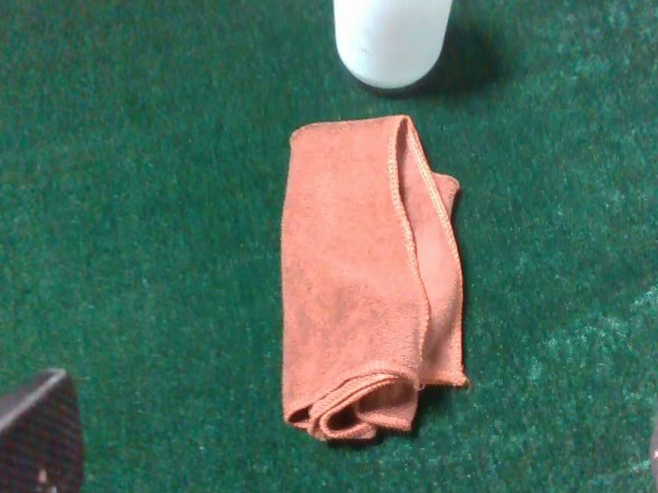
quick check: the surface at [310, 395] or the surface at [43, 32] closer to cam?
surface at [310, 395]

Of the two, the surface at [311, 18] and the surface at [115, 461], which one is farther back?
surface at [311, 18]

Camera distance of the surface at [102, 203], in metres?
0.418

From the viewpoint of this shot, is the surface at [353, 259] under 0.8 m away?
Yes

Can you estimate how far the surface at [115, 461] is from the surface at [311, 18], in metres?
0.302

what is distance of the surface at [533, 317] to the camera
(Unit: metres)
0.385

